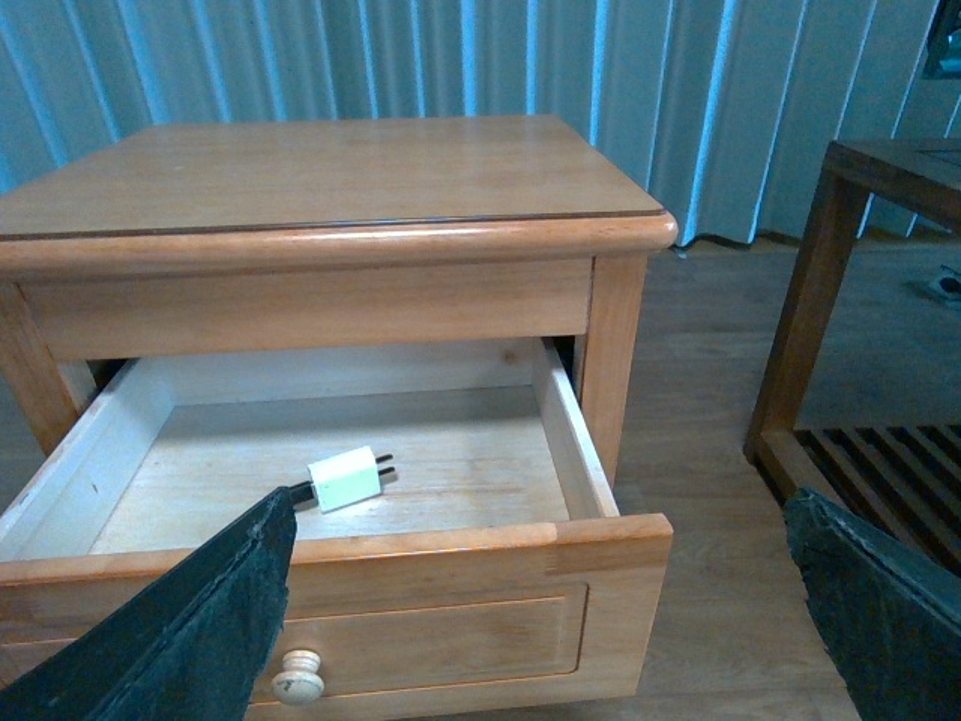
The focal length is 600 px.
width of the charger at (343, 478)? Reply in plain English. Just about 39 mm.
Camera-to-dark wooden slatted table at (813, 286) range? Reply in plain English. Roughly 794 mm from the viewpoint.
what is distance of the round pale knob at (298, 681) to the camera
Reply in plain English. Around 288 mm.
